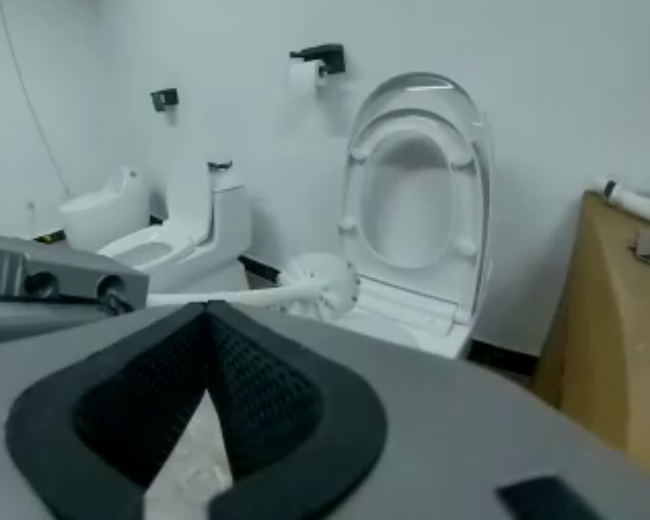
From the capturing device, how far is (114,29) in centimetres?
158.0

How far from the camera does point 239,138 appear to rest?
1.400 meters

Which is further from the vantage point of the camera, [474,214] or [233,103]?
[233,103]

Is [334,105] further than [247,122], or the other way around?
[247,122]

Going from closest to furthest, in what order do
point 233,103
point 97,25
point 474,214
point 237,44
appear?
point 474,214 < point 237,44 < point 233,103 < point 97,25

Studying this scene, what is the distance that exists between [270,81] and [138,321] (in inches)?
51.43

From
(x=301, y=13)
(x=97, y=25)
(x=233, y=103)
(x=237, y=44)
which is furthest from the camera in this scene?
(x=97, y=25)

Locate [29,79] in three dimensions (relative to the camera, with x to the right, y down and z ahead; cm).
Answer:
(-227.4, -130.6, 139.7)

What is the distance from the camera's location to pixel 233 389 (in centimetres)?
10.2

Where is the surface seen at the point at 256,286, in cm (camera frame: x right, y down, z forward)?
(-36.0, 15.2, 171.0)

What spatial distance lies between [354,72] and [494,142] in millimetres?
494

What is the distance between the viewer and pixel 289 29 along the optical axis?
983 mm

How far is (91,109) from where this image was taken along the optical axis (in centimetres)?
190.7

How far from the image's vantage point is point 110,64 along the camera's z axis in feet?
5.965

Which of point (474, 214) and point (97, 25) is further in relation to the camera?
point (97, 25)

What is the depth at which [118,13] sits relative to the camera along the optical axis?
1.460m

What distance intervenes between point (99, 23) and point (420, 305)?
3.071 m

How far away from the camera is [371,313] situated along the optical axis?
0.855 m

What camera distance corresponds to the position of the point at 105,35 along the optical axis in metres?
1.670

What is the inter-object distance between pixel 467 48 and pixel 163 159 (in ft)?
6.269

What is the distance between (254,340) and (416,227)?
0.788 meters

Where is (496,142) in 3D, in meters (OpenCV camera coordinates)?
(0.511, -0.295, 0.870)

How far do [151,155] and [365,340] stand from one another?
7.830 feet
